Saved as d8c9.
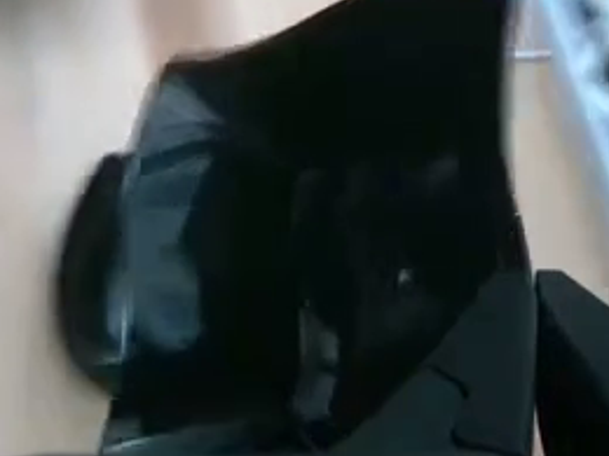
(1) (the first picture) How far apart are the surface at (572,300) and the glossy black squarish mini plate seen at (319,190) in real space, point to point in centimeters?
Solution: They're about 6.6 cm apart.
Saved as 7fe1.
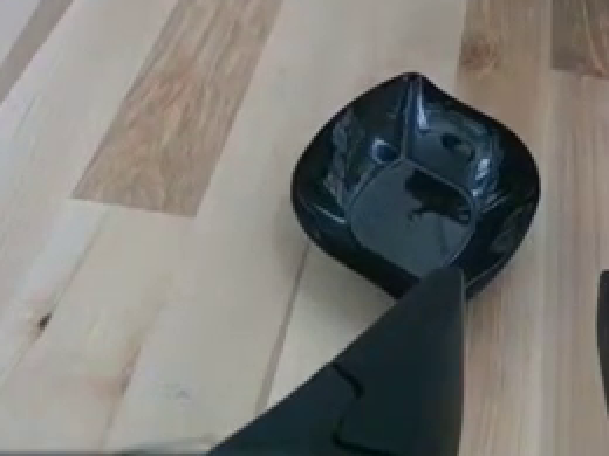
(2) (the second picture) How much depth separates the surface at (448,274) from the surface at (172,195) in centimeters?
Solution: 19.9 cm, approximately.
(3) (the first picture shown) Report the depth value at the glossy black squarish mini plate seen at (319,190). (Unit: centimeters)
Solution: Looks like 14.6 cm.
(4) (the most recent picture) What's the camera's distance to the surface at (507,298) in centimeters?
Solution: Close to 27.3 cm.
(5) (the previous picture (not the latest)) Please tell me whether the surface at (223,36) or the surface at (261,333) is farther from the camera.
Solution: I'd go with the surface at (223,36).
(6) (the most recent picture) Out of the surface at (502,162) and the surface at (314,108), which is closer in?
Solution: The surface at (502,162), by the look of it.
